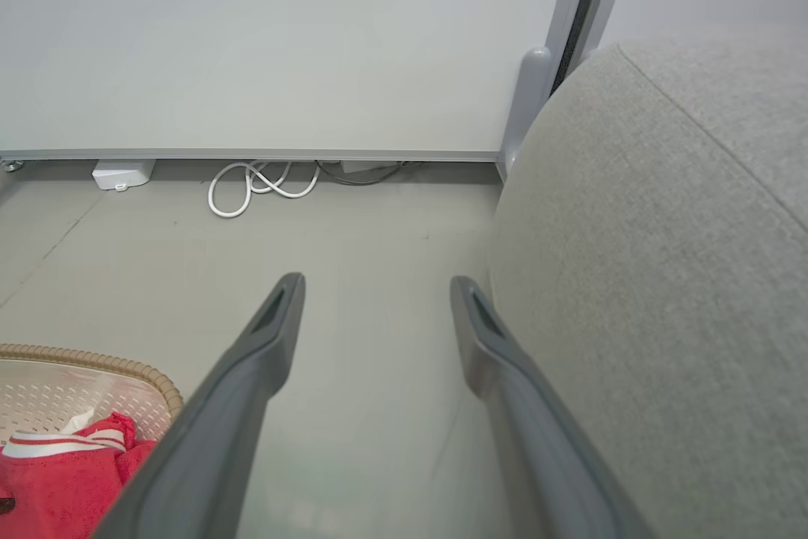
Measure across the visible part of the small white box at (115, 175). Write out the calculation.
Real size ≈ 10.0 cm
Edges: (93, 176), (150, 175)
Apparent size = sqrt((150 - 93)^2 + (176 - 175)^2) = 57 px
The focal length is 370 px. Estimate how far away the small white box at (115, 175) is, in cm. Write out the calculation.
Distance = focal length * real size / apparent size = 370 * 10.0 / 57 = 64.9 cm
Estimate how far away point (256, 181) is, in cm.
69.3
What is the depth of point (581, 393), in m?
0.18
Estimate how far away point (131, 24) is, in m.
0.49
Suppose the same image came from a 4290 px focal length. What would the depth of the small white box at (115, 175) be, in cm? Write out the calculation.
Distance = focal length * real size / apparent size = 4290 * 10.0 / 57 = 752.6 cm
